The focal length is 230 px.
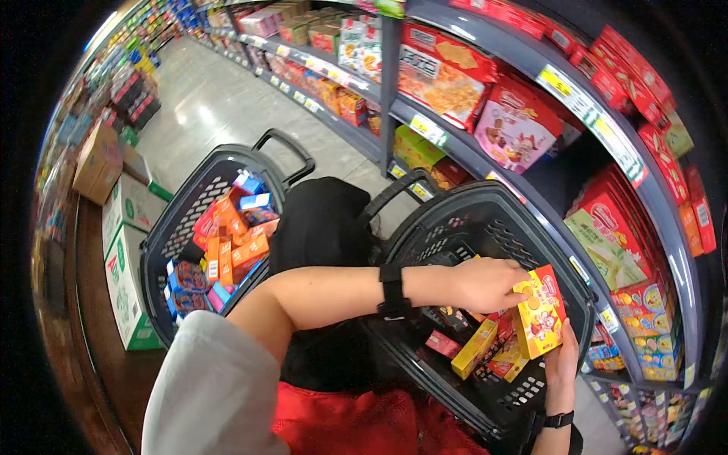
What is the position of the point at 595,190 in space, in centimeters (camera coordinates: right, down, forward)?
(46.2, -11.8, 34.6)

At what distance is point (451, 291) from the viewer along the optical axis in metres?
0.237

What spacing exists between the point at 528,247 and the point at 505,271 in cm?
25.2

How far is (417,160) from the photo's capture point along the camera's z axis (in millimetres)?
658

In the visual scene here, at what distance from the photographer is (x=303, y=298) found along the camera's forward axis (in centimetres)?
22.6

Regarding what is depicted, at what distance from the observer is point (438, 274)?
241 mm

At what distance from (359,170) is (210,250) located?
60.0 centimetres

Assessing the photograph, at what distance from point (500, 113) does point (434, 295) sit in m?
0.363

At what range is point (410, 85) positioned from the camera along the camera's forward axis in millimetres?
439

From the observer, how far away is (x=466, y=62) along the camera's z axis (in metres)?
0.294

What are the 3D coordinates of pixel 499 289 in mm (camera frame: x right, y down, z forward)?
(131, 52, 244)

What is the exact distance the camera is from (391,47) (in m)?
0.335

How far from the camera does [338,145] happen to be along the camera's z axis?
0.896 meters

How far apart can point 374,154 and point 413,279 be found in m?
0.645

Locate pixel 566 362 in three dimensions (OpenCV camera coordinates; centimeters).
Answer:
(28.9, 19.0, 25.2)

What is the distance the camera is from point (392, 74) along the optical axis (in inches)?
15.78

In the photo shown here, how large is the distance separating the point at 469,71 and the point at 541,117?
0.497 feet

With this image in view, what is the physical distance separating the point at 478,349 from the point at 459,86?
56.1cm
